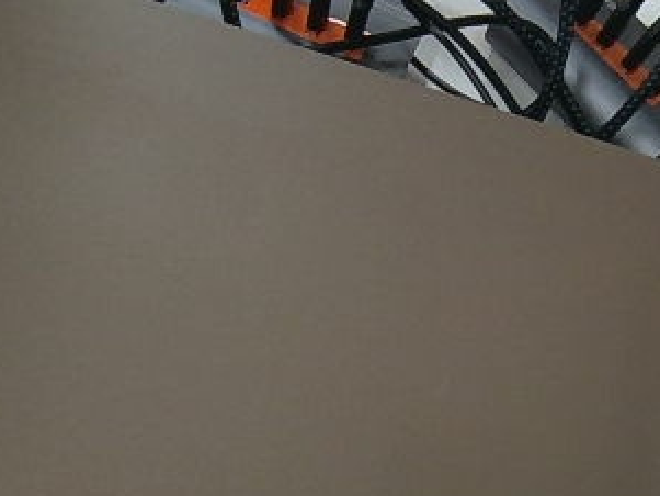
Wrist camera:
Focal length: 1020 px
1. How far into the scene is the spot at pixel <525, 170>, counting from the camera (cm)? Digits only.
34.5
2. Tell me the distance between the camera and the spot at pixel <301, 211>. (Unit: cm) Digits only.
33.0
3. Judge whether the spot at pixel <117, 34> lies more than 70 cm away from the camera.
No.
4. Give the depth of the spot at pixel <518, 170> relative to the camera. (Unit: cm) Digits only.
34.4
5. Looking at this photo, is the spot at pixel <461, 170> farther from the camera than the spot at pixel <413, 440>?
Yes.
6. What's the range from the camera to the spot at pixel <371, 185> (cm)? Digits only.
33.6
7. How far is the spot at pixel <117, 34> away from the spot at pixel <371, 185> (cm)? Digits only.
10.0
